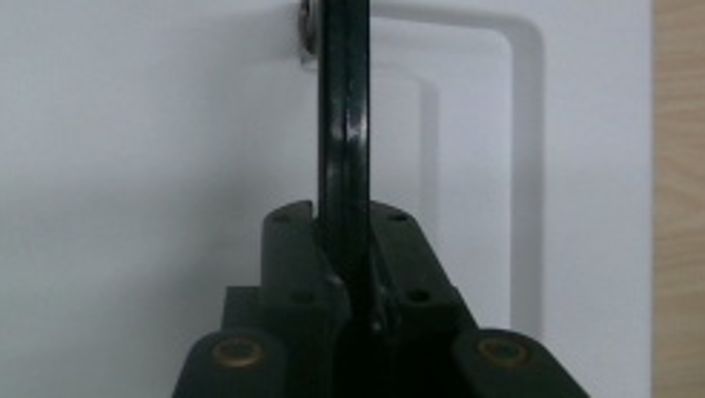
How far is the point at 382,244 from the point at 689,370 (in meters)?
0.358

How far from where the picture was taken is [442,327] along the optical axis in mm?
80

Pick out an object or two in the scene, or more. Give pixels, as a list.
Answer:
- white lid (98, 158)

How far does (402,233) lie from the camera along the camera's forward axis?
0.101m

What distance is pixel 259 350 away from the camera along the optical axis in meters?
0.072

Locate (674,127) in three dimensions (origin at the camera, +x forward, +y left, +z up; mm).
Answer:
(372, -178, 40)

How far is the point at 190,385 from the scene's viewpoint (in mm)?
65

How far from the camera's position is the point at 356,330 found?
9.1 centimetres

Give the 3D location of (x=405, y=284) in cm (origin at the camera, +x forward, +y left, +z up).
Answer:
(8.4, -0.7, -1.2)

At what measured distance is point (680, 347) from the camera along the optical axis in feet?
1.251

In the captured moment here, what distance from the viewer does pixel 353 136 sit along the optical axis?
95 mm

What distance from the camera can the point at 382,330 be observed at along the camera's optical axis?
0.084 m
